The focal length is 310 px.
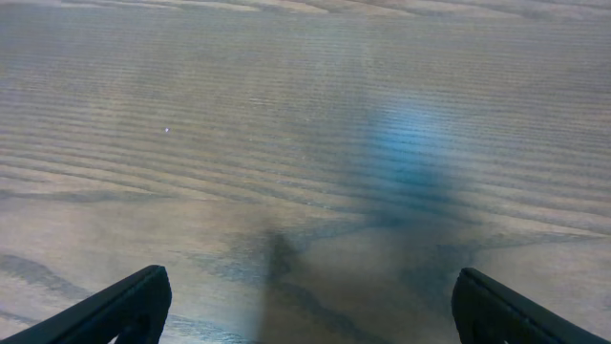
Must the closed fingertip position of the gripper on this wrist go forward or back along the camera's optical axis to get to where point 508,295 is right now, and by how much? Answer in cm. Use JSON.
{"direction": "back", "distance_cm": 2.2}

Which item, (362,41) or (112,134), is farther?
(362,41)

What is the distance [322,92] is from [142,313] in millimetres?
184

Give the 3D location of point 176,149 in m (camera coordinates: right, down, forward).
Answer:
(-0.092, -0.016, 0.216)

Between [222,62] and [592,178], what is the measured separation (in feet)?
0.870

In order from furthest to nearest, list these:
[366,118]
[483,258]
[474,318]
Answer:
[366,118] > [483,258] > [474,318]

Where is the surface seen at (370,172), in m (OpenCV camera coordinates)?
(0.040, 0.000, 0.198)

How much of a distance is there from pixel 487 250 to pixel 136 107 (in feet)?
0.842

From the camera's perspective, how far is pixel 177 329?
0.166 meters

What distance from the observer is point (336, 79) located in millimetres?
233

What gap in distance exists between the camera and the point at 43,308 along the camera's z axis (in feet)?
0.577

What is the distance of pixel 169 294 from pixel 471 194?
6.69 inches

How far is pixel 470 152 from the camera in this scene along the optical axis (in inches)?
7.83

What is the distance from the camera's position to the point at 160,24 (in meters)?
0.276

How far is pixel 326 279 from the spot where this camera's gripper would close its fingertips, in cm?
8.1

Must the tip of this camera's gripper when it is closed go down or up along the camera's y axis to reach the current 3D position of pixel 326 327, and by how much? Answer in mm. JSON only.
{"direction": "down", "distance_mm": 47}

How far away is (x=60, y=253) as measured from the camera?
0.620 feet

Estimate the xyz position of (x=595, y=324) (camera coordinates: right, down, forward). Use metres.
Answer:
(0.143, 0.075, 0.153)

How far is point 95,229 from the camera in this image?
19.4 cm

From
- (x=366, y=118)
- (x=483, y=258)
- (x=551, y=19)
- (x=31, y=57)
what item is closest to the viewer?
(x=483, y=258)

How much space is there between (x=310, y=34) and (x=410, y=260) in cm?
19.1

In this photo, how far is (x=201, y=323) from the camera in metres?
0.166

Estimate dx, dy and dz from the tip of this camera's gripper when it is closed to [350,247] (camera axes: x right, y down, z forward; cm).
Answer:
(2.6, 1.0, 8.3)

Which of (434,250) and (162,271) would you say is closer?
(162,271)

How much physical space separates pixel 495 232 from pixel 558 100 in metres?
0.112

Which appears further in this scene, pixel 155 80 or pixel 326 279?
pixel 155 80

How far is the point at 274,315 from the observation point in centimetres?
16.6
